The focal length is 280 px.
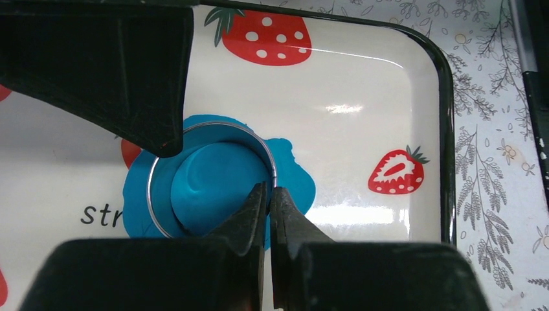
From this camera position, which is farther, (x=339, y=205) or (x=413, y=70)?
(x=413, y=70)

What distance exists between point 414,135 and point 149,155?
0.595ft

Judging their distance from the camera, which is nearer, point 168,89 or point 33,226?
point 168,89

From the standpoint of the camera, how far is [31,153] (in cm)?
18.5

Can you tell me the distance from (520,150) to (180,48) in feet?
0.776

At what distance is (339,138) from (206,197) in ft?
0.323

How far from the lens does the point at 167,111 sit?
0.433ft

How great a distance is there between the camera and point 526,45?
22.0 cm

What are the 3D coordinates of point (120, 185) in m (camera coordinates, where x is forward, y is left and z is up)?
(0.182, 0.102, -0.018)

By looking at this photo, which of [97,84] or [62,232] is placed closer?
[97,84]

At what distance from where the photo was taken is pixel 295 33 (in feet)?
0.694

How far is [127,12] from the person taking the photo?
89 millimetres

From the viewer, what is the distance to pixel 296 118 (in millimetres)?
197

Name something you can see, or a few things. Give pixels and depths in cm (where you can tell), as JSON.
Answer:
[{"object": "blue dough", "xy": [213, 188], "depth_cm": 18.0}, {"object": "strawberry-print tray", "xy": [362, 84], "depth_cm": 20.4}, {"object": "metal ring cutter", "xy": [220, 123]}]

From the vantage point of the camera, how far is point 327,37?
0.698ft

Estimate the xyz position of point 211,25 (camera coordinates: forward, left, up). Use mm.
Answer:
(211, 49, 101)

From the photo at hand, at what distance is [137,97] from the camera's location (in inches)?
4.72

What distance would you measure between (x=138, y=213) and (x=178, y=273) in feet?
0.542
